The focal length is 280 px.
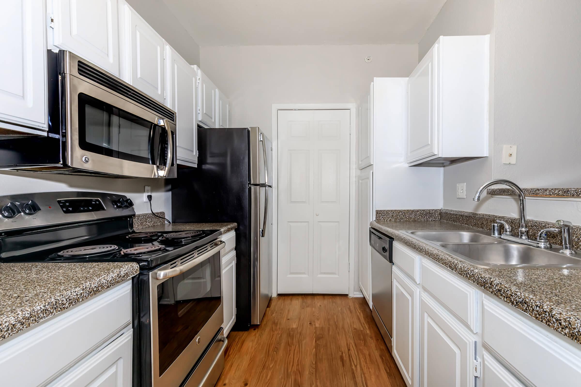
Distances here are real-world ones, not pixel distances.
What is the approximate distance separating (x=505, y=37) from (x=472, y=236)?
1.19m

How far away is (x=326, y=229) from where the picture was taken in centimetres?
309

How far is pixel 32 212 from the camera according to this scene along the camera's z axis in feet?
3.85

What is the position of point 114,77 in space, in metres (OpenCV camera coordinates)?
(-0.76, -0.50, 1.23)

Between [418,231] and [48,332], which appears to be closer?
[48,332]

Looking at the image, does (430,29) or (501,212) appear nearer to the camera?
(501,212)

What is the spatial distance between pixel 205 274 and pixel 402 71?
9.29ft

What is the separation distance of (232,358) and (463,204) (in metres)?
1.96

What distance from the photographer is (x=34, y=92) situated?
3.04 feet

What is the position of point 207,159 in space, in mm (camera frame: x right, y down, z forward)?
(-654, -267, 2242)

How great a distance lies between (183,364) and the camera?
4.15ft

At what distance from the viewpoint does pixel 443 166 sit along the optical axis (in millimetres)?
2357

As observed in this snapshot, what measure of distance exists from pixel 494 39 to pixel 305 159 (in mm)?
1828

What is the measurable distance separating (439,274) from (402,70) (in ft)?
8.38

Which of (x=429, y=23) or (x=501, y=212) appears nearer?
(x=501, y=212)

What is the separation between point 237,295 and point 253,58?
2.43 meters

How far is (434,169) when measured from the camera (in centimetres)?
239

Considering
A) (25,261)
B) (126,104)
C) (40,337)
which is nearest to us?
(40,337)

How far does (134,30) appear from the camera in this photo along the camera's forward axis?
4.76 feet

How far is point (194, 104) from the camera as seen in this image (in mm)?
2119

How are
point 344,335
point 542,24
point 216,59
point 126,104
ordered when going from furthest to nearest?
point 216,59 > point 344,335 > point 542,24 > point 126,104

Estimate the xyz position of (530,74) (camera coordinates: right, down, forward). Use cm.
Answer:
(137, -68, 162)

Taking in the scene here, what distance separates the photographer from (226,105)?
9.50 feet
